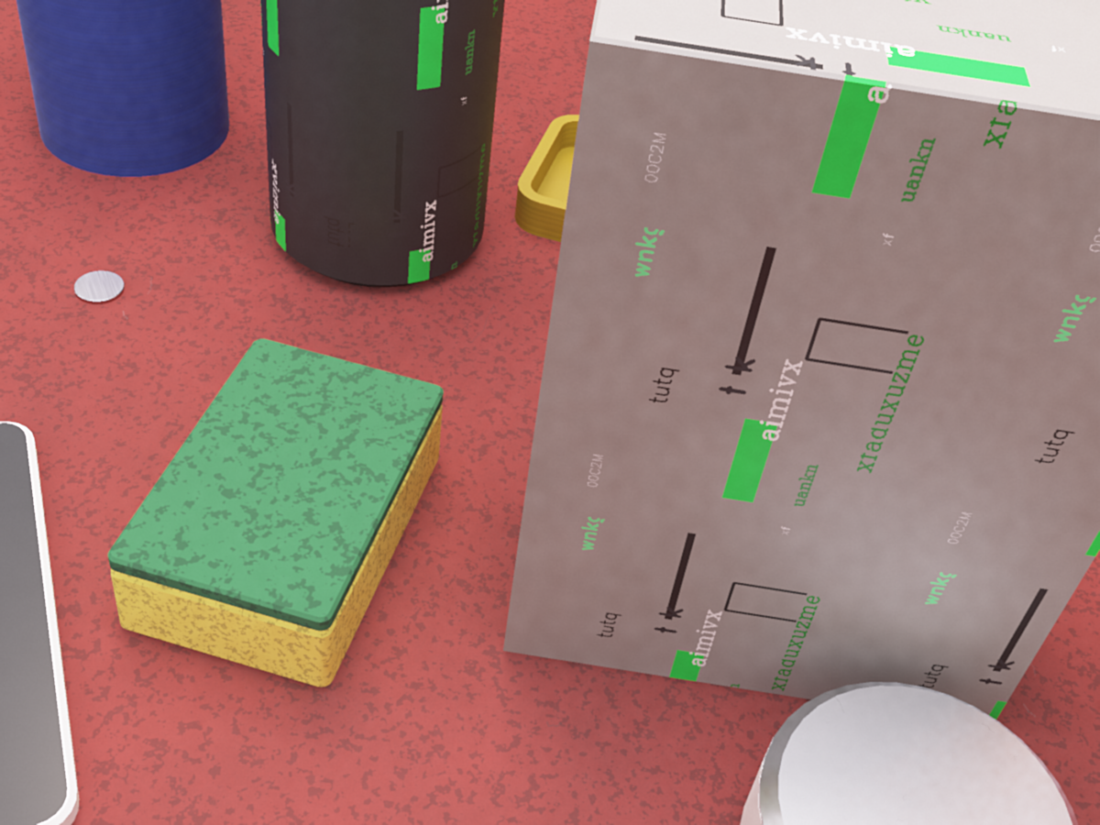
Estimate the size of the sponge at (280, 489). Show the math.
Real size: about 10.6 cm
Opposite edges: (203, 651), (342, 360)
Size in pixels = sqrt((342 - 203)^2 + (651 - 360)^2) = 322 px
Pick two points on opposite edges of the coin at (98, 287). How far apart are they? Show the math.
Real size: about 1.8 cm
Opposite edges: (74, 287), (124, 287)
Size in pixels = 124 - 74 = 50 px
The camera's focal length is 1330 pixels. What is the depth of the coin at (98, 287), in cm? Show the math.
Depth = focal length * real size / size in pixels = 1330 * 1.8 / 50 = 47.9 cm
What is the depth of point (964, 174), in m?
0.275
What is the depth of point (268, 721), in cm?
37.8
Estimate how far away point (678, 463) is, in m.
0.341
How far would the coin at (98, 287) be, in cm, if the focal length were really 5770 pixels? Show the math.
Depth = focal length * real size / size in pixels = 5770 * 1.8 / 50 = 207.7 cm
